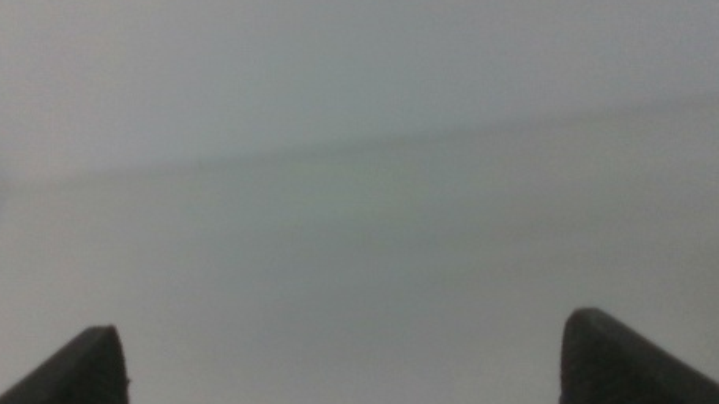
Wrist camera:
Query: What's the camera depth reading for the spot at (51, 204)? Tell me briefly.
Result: Somewhere near 629 mm.
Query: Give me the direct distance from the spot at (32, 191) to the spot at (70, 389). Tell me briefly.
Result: My estimate is 609 mm.
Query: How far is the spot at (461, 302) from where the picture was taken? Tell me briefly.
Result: Roughly 524 mm.
